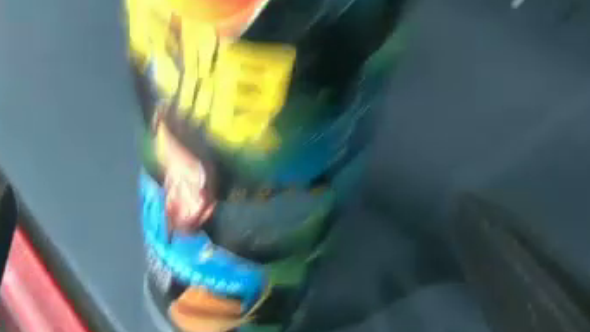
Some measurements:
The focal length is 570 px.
The spot at pixel (128, 329) has a depth from the camera of two hundred eighteen millimetres.
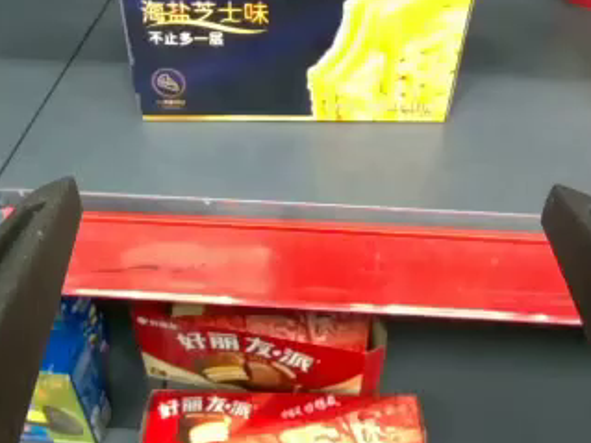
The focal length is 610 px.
The spot at pixel (82, 121) has a depth from the camera of three hundred four millimetres.
